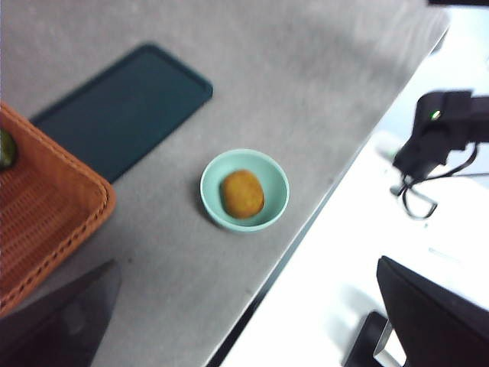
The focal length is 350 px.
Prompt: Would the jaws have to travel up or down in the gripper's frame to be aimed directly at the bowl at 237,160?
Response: It's down in the gripper's frame.

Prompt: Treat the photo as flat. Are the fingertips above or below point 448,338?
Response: The fingertips appear above point 448,338 in the photo.

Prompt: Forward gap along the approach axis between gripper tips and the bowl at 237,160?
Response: It's 37.2 centimetres.

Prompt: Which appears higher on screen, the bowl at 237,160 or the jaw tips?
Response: In the frame, the bowl at 237,160 appears higher than the jaw tips.

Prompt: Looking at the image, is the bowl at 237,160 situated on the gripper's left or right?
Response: Left, I think.

